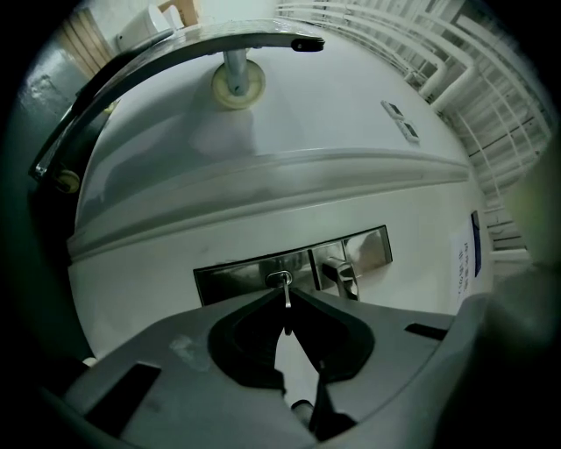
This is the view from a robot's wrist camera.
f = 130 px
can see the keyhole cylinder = yep
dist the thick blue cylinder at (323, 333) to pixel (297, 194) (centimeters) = can't see any thick blue cylinder
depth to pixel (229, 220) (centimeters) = 19.2
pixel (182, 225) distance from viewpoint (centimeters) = 18.7
